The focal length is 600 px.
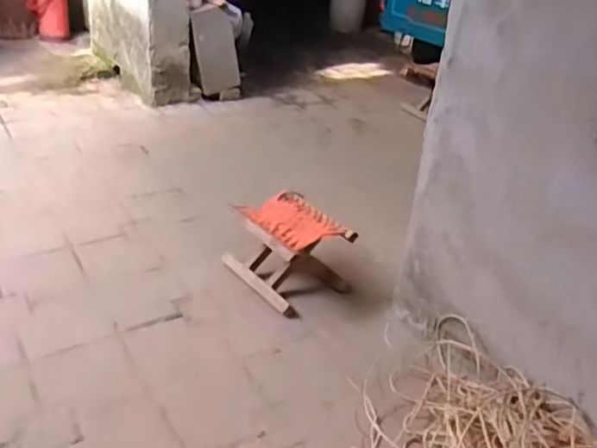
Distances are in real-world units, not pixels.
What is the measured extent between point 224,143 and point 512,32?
146.2 centimetres

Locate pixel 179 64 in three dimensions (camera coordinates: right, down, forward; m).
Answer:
(-0.555, -0.743, 2.804)

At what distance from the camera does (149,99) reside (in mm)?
2831

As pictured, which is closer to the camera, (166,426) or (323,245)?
(166,426)

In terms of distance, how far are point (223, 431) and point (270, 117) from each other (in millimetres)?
1662

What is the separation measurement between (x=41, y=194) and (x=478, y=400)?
1.445 metres

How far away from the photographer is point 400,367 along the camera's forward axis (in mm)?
1348

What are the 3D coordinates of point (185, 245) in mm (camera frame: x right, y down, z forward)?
(-326, 64, 1750)

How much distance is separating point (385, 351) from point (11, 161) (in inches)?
59.36

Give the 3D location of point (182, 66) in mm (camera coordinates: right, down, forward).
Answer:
(-542, -736, 2822)

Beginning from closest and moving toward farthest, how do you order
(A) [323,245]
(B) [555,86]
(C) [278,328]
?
(B) [555,86], (C) [278,328], (A) [323,245]

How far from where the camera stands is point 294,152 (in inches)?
92.60

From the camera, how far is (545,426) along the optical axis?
1.162 m

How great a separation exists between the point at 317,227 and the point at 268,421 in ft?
1.756

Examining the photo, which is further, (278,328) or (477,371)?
(278,328)

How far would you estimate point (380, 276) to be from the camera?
1735 mm

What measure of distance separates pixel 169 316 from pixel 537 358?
85.0 cm

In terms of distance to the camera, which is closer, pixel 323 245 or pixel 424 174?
pixel 424 174

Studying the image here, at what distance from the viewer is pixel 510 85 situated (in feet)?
3.680

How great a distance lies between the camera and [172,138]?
2456 millimetres

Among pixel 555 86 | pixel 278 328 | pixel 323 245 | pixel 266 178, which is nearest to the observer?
pixel 555 86

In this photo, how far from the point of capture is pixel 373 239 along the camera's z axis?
6.181 ft

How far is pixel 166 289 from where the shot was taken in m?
1.576
